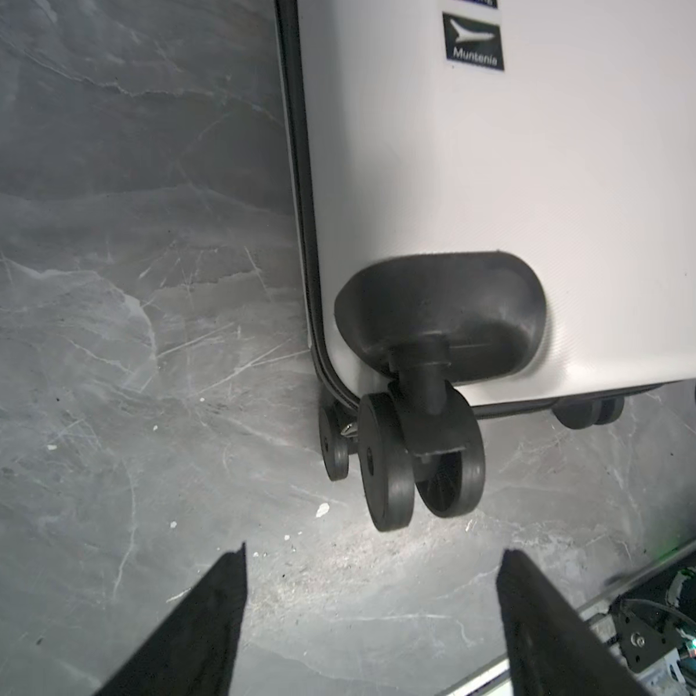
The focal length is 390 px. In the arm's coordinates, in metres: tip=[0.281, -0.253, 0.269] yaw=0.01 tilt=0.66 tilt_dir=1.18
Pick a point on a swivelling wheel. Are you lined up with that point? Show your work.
Swivelling wheel: pixel (382, 450)
Going straight down, the gripper lands at: (290, 455)
Error right in the image ≈ 0.020 m
Error up in the image ≈ 0.022 m
Image right, in the arm's axes = (cos(yaw), sin(yaw)) = (cos(0.01), sin(0.01)) = (1.000, 0.010)
Image up, in the arm's axes = (-sin(yaw), cos(yaw)) = (-0.010, 1.000)
Move = error right · image right + error up · image up = 0.020 · (1.000, 0.010) + 0.022 · (-0.010, 1.000) = (0.020, 0.022) m
Goal = tip + move = (0.281, -0.253) + (0.020, 0.022) = (0.301, -0.231) m
Length of the move = √(0.020² + 0.022²) = 0.030 m
Lined up (within 0.02 m)? 0.030 ≥ 0.02, so no
